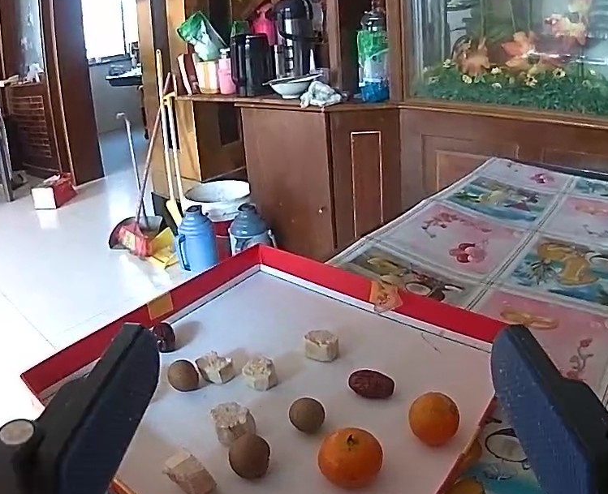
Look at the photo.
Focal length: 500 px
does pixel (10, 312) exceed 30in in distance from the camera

Yes

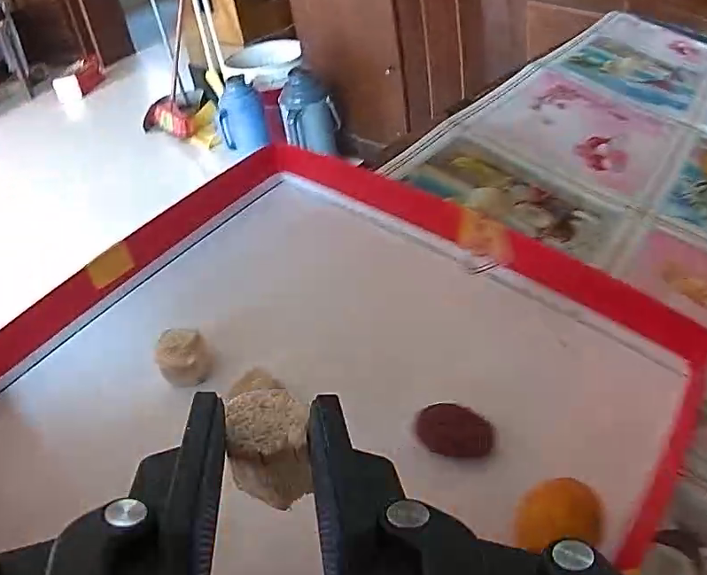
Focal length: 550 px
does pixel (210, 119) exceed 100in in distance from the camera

No

